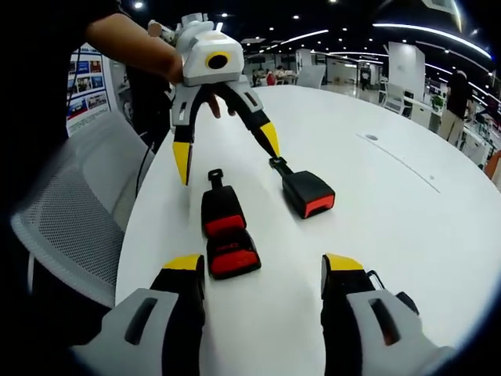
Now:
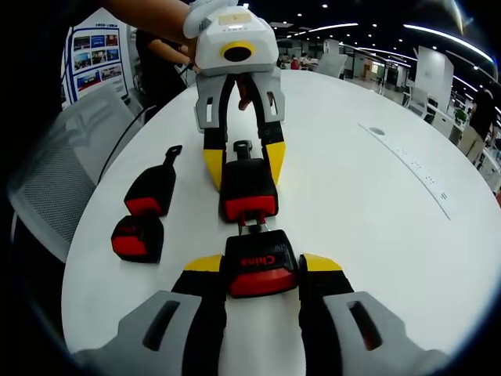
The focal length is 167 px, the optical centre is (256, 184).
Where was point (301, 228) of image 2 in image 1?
[350, 215]
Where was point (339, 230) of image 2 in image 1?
[371, 212]
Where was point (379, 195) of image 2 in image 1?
[386, 186]
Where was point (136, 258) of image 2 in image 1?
[242, 269]
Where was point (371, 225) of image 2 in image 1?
[388, 205]
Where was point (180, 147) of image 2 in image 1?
[220, 170]
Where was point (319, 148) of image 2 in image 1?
[336, 159]
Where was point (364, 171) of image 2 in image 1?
[372, 171]
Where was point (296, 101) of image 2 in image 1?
[297, 119]
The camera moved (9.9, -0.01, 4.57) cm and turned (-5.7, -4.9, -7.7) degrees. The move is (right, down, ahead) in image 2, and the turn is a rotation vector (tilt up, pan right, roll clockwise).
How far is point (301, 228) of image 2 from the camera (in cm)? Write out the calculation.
In image 1: (350, 215)
Lens distortion: too large to triangulate
Estimated depth ≈ 14.8 cm
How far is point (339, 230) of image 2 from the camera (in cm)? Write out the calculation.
In image 1: (371, 212)
Lens distortion: too large to triangulate
Estimated depth ≈ 14.1 cm
